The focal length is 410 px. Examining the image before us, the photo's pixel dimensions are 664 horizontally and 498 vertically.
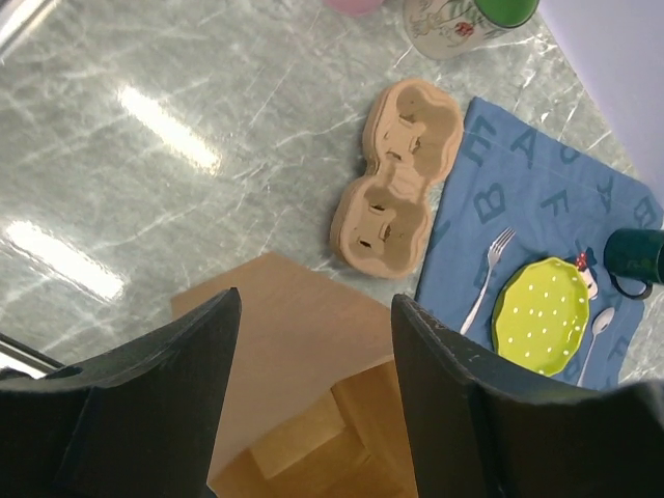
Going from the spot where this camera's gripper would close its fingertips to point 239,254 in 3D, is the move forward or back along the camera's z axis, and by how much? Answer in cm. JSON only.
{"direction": "forward", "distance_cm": 29.9}

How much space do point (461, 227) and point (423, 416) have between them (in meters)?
0.48

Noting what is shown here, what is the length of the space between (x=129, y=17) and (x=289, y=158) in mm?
201

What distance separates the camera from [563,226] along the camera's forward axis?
62.9 cm

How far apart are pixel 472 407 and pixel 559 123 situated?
66.7 centimetres

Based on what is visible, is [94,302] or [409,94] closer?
[94,302]

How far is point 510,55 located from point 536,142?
0.419 feet

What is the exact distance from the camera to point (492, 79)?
54.9 centimetres

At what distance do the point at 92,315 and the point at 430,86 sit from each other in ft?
1.38

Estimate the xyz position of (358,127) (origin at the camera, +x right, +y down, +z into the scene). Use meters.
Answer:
(0.033, -0.148, 0.483)

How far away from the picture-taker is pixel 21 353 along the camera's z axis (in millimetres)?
379

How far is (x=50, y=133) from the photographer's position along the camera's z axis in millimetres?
367

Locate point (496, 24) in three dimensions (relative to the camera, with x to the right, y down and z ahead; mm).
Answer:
(169, -231, 409)

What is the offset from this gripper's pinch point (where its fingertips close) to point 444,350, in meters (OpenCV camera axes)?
(0.031, 0.004, -0.059)

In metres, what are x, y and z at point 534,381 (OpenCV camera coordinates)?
(0.037, 0.023, 0.072)

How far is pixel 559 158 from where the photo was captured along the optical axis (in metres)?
0.61

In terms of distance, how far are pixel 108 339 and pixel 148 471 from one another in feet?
1.26

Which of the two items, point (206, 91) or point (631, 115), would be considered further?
point (631, 115)

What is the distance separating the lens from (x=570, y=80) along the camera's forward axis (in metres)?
0.60

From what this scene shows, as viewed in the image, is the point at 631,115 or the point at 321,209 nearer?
the point at 321,209

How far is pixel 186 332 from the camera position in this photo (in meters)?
0.10

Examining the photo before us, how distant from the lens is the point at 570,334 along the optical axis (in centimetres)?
65.9

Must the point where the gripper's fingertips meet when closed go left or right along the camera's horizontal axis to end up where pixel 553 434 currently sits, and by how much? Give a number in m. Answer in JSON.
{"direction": "right", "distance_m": 0.032}

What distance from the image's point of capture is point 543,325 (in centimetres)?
63.5

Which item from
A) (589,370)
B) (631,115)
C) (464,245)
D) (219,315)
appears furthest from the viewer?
(589,370)

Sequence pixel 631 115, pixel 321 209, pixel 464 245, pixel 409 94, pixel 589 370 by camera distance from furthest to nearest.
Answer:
pixel 589 370
pixel 631 115
pixel 464 245
pixel 321 209
pixel 409 94

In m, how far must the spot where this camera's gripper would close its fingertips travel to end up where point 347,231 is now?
0.27
